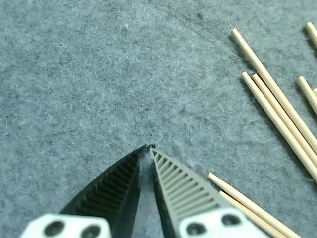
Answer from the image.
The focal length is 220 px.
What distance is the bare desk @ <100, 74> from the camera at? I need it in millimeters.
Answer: Roughly 180 mm
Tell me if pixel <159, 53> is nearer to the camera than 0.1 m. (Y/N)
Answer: N
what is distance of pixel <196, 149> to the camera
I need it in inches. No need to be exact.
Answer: Roughly 7 in
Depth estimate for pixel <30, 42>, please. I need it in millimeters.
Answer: Roughly 189 mm
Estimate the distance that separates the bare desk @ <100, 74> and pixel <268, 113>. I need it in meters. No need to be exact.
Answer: Roughly 0.13 m
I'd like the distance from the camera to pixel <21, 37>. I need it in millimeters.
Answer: Roughly 191 mm
